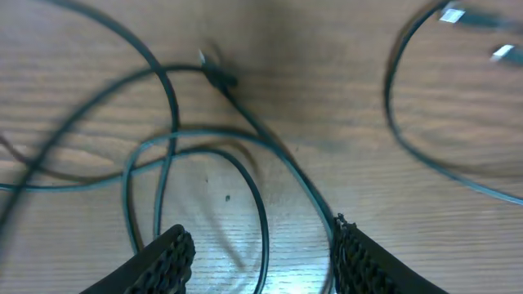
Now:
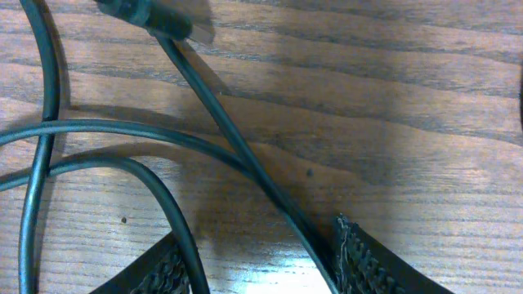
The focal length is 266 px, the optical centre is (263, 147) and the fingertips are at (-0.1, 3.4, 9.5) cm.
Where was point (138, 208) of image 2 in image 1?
[214, 174]
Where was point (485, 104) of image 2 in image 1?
[370, 113]
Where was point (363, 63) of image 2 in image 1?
[316, 98]
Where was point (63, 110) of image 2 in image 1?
[177, 128]
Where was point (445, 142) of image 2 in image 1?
[356, 131]
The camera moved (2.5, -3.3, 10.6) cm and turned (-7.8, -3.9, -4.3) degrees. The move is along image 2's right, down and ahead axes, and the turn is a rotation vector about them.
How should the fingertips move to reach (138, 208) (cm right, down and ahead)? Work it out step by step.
Match in image 1: (214, 174)
Lens distortion: small
Without the rotation = (214, 174) rotated by (7.8, 3.9, 4.3) degrees = (232, 135)
Disparity in x = 232 - 138 = 94 px
Pixels from centre = 232 - 263 = -31 px
Depth = (focal length * move right - pixels from centre * move ahead) / disparity = (266 * 2.5 - (-31) * 10.6) / 94 = (665 - (-328.6)) / 94 = 993.6 / 94 = 10.6 cm
Right of the camera = (x - centre x) * depth / focal length = (138 - 263) * 10.6 / 266 = -5.0 cm
Down from the camera = (y - centre y) * depth / focal length = (208 - 147) * 10.6 / 266 = 2.4 cm
Offset = (right, down, depth) - fingertips = (-5.0, 2.4, 10.6) - (-0.1, 3.4, 9.5) = (-4.9, -1.0, 1.1) cm
Between the fingers? maybe
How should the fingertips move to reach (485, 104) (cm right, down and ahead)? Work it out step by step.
Match in image 1: (370, 113)
Lens distortion: small
Without the rotation = (370, 113) rotated by (7.8, 3.9, 4.3) degrees = (399, 83)
Disparity in x = 399 - 485 = -86 px
Pixels from centre = 399 - 263 = 136 px
Depth = (focal length * move right - pixels from centre * move ahead) / disparity = (266 * 2.5 - 136 * 10.6) / (-86) = (665 - 1441.6) / (-86) = -776.6 / (-86) = 9.0 cm
Right of the camera = (x - centre x) * depth / focal length = (485 - 263) * 9.0 / 266 = 7.5 cm
Down from the camera = (y - centre y) * depth / focal length = (104 - 147) * 9.0 / 266 = -1.5 cm
Offset = (right, down, depth) - fingertips = (7.5, -1.5, 9.0) - (-0.1, 3.4, 9.5) = (7.6, -4.9, -0.5) cm
Between the fingers? no
